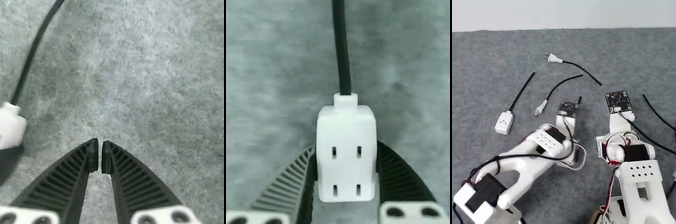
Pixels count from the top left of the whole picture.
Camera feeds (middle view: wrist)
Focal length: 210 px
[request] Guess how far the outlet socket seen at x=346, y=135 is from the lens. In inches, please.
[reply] 3.7 in
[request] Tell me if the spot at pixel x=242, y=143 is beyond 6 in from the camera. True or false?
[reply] false
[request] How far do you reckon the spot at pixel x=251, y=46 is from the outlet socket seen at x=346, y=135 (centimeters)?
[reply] 6.2 cm
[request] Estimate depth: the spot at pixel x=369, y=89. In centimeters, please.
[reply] 11.2 cm
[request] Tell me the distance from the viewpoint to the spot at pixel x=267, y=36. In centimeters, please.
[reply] 10.2 cm
